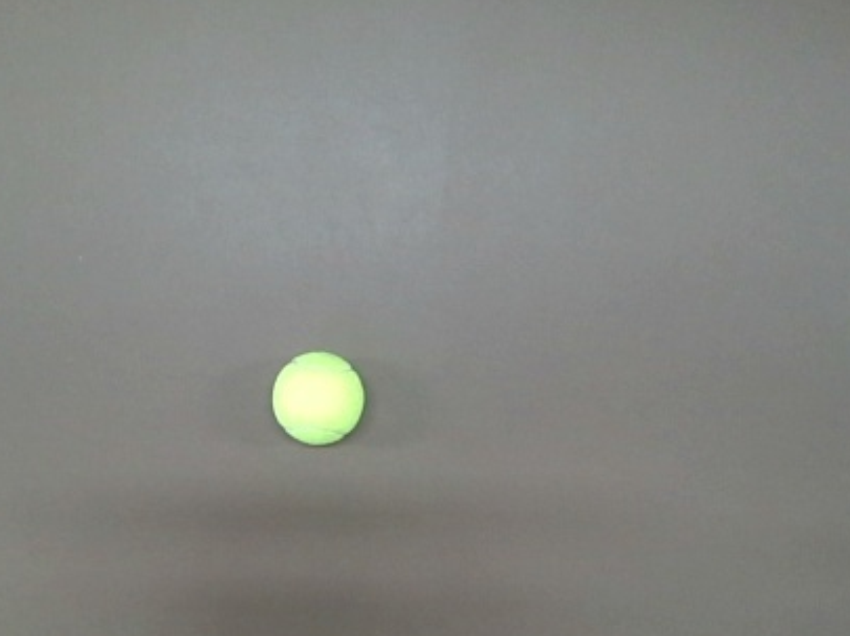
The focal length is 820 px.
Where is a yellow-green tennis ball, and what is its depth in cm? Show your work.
Location: (315, 393)
Edges: (273, 398), (364, 398)
Span in pixels = 364 - 273 = 91 px
Actual span: about 6.4 cm
Distance = focal length * actual span / span in pixels = 820 * 6.4 / 91 = 57.7 cm
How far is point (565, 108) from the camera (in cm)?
58.1
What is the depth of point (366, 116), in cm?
58.4
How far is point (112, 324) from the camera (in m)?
0.611
